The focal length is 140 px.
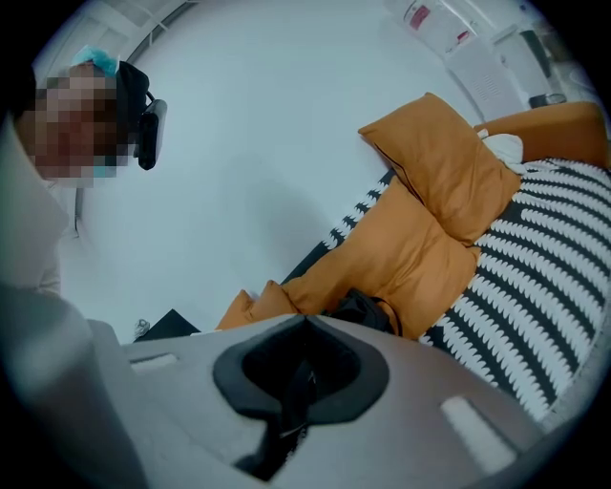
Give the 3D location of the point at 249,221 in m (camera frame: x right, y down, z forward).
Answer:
(-0.234, -0.098, 0.582)

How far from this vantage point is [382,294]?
0.362 meters

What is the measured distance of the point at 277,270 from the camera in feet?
2.110

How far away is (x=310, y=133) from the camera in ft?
1.567

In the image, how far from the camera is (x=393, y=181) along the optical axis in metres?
0.404

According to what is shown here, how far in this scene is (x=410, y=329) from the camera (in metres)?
0.291

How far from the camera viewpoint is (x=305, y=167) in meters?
0.517

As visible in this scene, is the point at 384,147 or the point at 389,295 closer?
the point at 389,295

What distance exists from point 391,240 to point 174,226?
94.8 cm

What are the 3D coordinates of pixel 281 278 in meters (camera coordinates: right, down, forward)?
(-0.110, 0.158, 0.652)

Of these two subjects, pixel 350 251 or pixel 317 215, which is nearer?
pixel 350 251

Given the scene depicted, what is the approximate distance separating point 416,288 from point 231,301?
0.822 m

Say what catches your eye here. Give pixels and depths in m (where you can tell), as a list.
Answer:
- thin black strap (291, 396)
- white wall (268, 144): 0.493 m

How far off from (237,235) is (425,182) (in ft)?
2.427

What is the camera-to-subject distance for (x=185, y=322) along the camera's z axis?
0.781 metres

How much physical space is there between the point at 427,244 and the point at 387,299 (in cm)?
18.9

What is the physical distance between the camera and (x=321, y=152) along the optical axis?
1.635ft

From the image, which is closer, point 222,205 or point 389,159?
point 389,159
